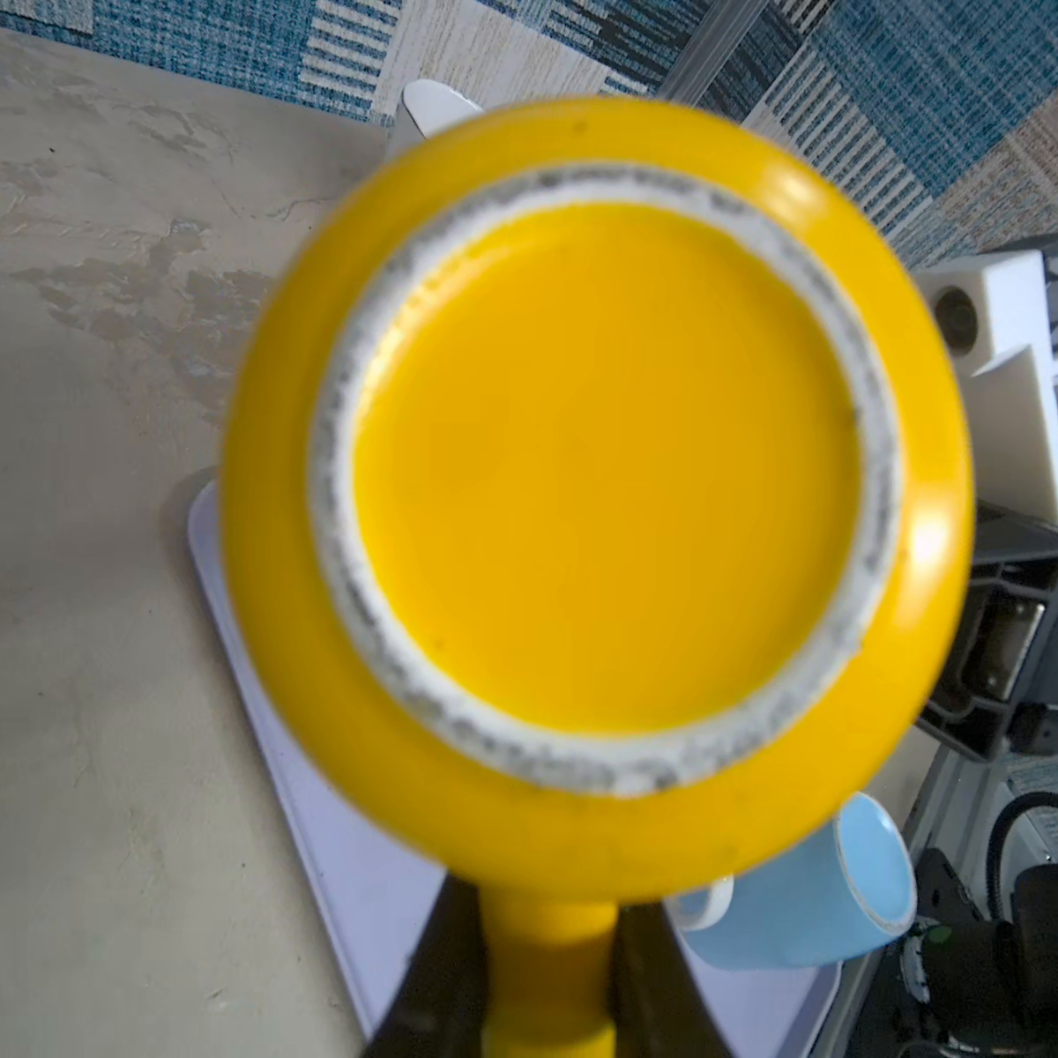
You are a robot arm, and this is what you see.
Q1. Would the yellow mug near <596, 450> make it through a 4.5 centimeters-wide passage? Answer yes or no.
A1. No.

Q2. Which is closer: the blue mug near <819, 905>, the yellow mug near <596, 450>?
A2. The yellow mug.

